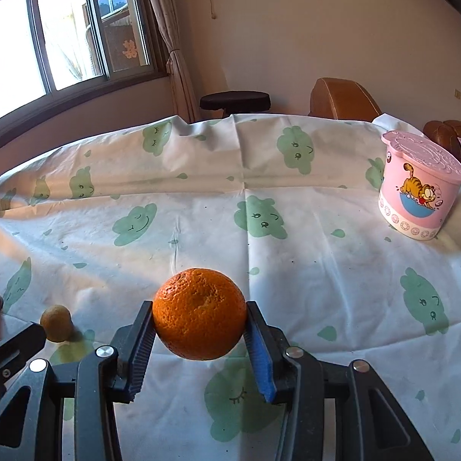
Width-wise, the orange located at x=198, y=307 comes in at 43 mm.
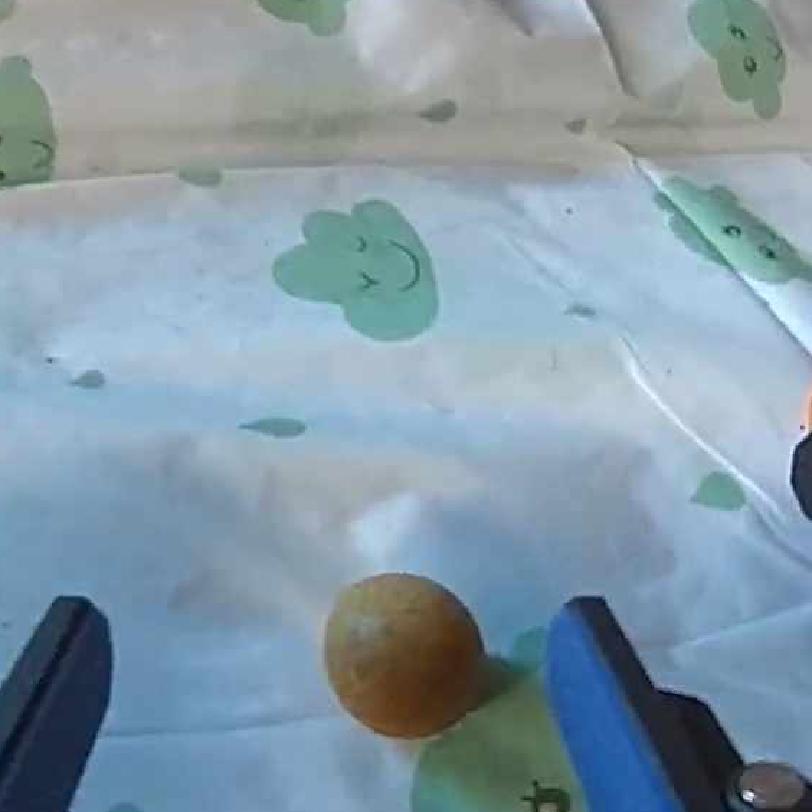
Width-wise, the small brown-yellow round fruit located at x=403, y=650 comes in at 25 mm.
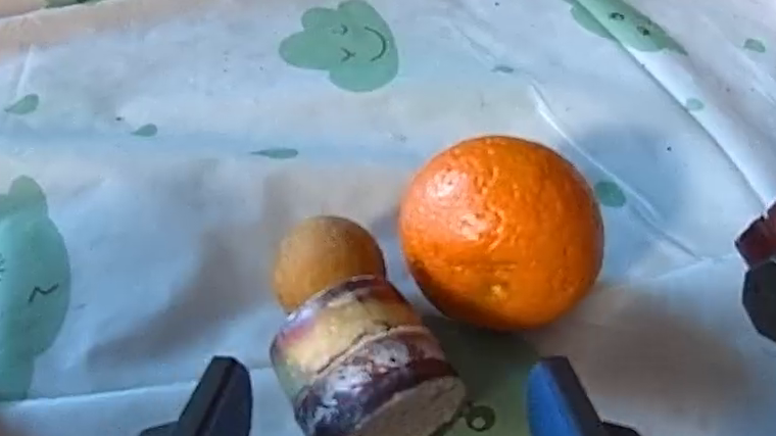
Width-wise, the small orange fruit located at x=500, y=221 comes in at 44 mm.
